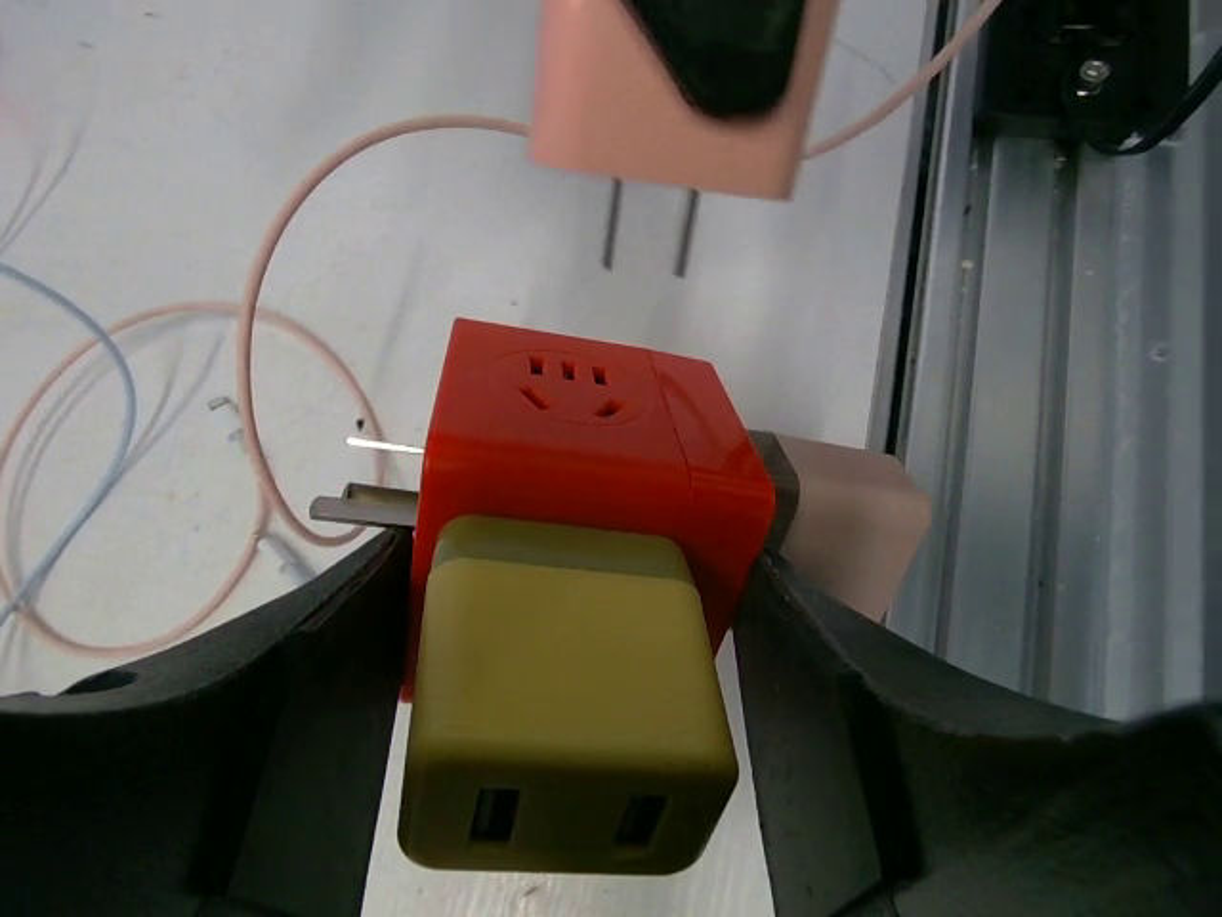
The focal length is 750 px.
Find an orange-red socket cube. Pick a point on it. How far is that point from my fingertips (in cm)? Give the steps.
Where the fingertips would meet: pixel (578, 552), depth ≈ 14.9 cm
Orange-red socket cube: pixel (573, 440), depth ≈ 12.5 cm
Forward = object depth - fingertip depth = 12.5 - 14.9 = -2.4 cm
Right of the fingertips ≈ 0.0 cm
Down from the fingertips ≈ -2.2 cm
Straight-line distance = √(forward² + right² + down²) = √((-2.4)² + 0.0² + (-2.2)²) = 3.3 cm
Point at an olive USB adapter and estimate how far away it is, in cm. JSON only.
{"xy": [564, 707], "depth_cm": 9.1}
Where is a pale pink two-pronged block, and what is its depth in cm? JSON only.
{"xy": [669, 96], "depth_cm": 10.3}
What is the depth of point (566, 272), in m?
0.293
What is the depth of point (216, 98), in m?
0.351
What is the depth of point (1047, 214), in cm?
27.2
